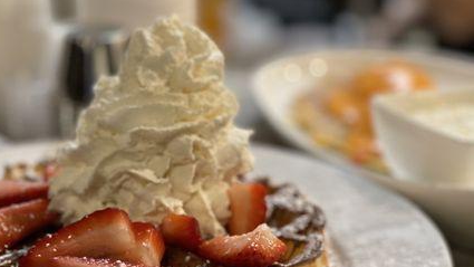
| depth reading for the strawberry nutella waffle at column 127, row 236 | 52 cm |
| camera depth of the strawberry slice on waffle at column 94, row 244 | 52 cm |
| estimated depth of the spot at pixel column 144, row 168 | 56 cm |
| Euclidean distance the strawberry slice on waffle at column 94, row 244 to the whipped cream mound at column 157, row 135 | 6 cm |
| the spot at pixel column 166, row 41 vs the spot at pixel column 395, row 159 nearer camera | the spot at pixel column 166, row 41 |
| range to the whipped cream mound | 55 cm |
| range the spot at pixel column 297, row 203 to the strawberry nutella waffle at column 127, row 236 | 11 cm |
